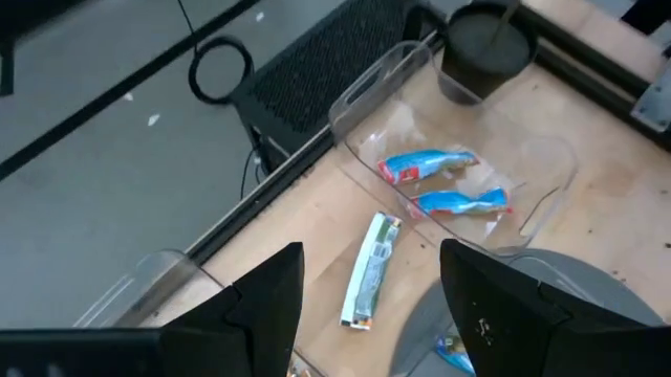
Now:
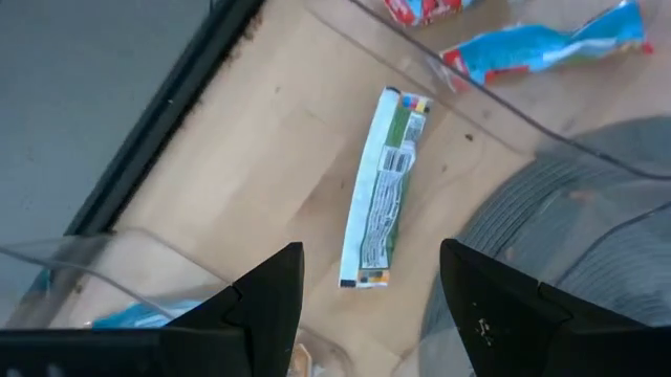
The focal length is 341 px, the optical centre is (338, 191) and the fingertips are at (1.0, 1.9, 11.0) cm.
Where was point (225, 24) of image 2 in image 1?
[295, 169]
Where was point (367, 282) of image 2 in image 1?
[357, 324]
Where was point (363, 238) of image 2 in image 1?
[357, 294]
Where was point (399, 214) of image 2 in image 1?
[380, 284]
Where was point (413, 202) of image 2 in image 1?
[389, 279]
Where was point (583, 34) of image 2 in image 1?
[478, 199]
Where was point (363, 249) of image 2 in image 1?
[357, 301]
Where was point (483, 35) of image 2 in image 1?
[431, 192]
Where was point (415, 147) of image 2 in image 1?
[392, 245]
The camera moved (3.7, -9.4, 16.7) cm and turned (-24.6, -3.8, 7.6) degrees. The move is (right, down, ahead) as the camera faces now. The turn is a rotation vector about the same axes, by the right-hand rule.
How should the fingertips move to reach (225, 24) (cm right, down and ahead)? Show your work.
Same point in image 1: (295, 169)
Lens distortion: small
Corrected for the turn = (295, 169) rotated by (24.6, 3.8, -7.6) degrees = (301, 14)
Parallax in x = 301 - 225 = 76 px
Pixels from centre = 301 - 338 = -37 px
Depth = (focal length · move right - pixels from centre · move ahead) / parallax = (341 · 3.7 - (-37) · 16.7) / 76 = (1261.7 - (-617.9)) / 76 = 1879.6 / 76 = 24.7 cm
Right of the camera ≈ -8.2 cm
Down from the camera ≈ -12.3 cm
Offset = (right, down, depth) - fingertips = (-8.2, -12.3, 24.7) - (1.0, 1.9, 11.0) = (-9.2, -14.2, 13.7) cm
Would the fingertips close on that exact spot? no
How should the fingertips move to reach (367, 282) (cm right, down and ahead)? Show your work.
Same point in image 1: (357, 324)
Lens distortion: small
Corrected for the turn = (357, 324) rotated by (24.6, 3.8, -7.6) degrees = (385, 167)
Parallax in y = 167 - 282 = -115 px
Pixels from centre = 167 - 191 = -24 px
Depth = (focal length · move down - pixels from centre · move ahead) / parallax = (341 · (-9.4) - (-24) · 16.7) / (-115) = (-3205.4 - (-400.8)) / (-115) = -2804.6 / (-115) = 24.4 cm
Right of the camera = (x - centre x) · depth / focal length = (367 - 338) · 24.4 / 341 = 2.1 cm
Down from the camera = (y - centre y) · depth / focal length = (282 - 191) · 24.4 / 341 = 6.5 cm
Offset = (right, down, depth) - fingertips = (2.1, 6.5, 24.4) - (1.0, 1.9, 11.0) = (1.1, 4.6, 13.4) cm
Would the fingertips close on that exact spot? no
